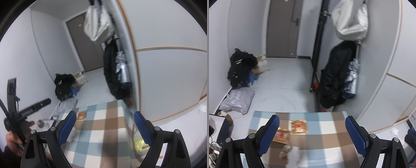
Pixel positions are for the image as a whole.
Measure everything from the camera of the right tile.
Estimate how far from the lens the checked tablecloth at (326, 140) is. Approx. 29.4 centimeters.
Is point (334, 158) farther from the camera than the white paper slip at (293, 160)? Yep.
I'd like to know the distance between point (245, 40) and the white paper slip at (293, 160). Approx. 171.2 centimeters.
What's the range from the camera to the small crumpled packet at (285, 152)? Approx. 22.9 centimeters.
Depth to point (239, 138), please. Approx. 50.3 centimeters.
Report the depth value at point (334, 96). Approx. 52.4 centimeters.
